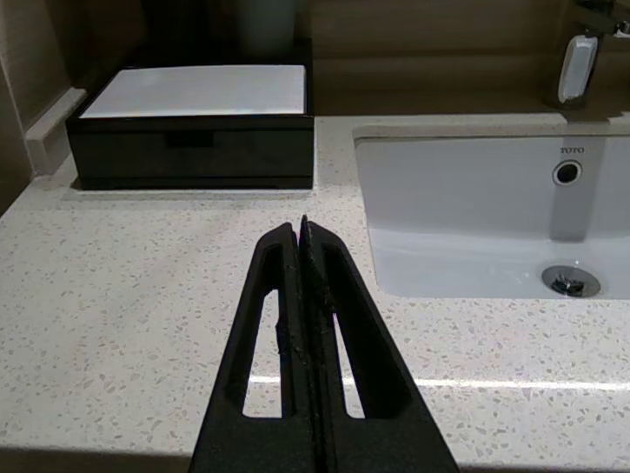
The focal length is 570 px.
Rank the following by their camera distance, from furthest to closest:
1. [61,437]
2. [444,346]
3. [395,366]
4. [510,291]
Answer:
[510,291]
[444,346]
[61,437]
[395,366]

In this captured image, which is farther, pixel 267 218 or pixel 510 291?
pixel 510 291

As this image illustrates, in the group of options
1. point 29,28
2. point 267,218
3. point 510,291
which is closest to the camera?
point 267,218

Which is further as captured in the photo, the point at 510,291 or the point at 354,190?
the point at 510,291

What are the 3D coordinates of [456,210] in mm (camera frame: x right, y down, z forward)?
(166, -29, 700)

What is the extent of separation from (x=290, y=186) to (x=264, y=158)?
36mm

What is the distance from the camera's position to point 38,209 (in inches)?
19.40

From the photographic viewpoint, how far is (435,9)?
0.70 m

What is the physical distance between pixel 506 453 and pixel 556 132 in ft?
1.49

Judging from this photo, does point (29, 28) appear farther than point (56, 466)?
Yes

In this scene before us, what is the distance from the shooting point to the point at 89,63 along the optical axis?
70.8 centimetres

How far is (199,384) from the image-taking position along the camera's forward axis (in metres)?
0.32

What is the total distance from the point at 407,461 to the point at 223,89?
51.6cm

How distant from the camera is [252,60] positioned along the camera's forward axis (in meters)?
0.65

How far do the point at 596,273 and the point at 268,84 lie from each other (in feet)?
1.38

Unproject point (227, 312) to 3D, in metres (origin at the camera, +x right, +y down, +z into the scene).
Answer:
(-0.060, 0.052, 0.377)

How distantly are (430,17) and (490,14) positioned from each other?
0.223 feet

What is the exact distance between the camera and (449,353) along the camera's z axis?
13.88 inches

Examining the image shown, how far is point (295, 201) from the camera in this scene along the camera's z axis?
510 millimetres

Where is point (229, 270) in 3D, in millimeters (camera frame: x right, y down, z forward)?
(-64, 26, 418)

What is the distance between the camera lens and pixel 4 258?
1.395 ft

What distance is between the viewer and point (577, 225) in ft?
2.33

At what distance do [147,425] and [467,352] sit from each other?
0.20 meters
